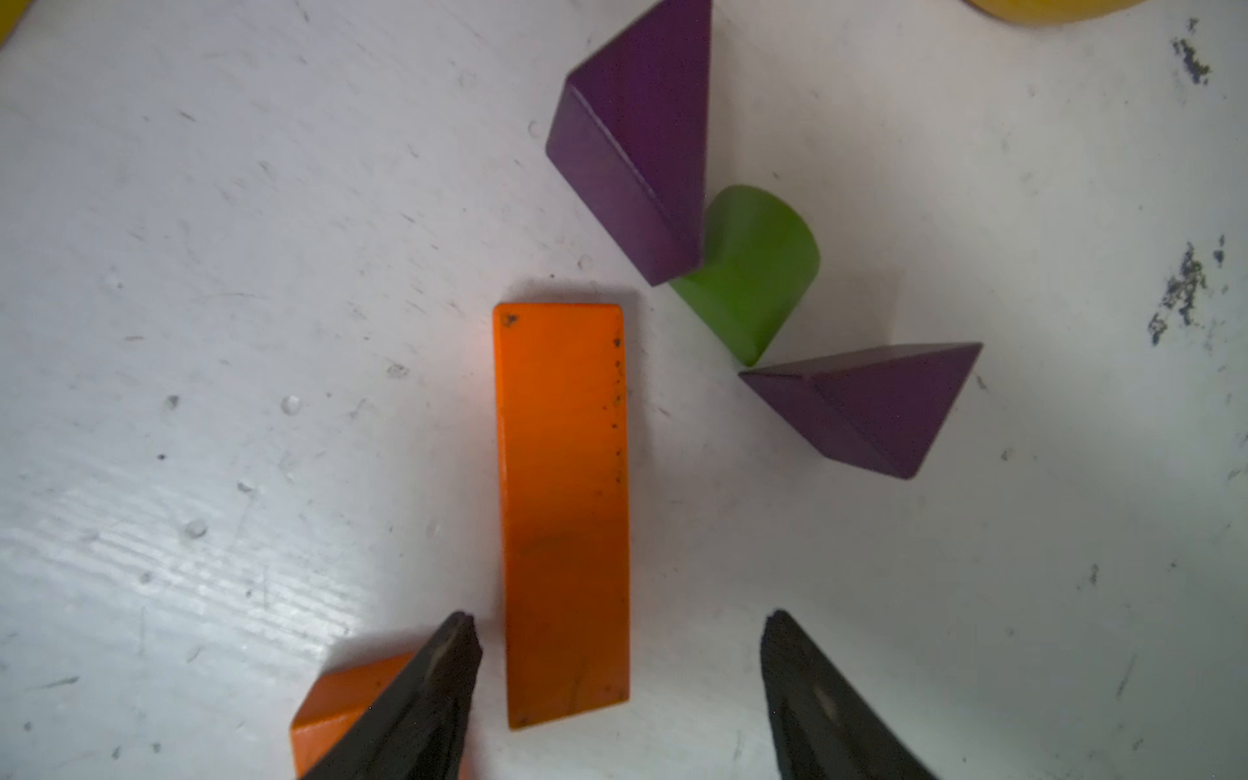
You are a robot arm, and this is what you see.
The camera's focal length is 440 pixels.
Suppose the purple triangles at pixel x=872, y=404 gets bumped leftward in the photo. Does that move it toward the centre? yes
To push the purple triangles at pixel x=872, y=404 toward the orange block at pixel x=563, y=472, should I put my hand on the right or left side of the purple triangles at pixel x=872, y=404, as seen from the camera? right
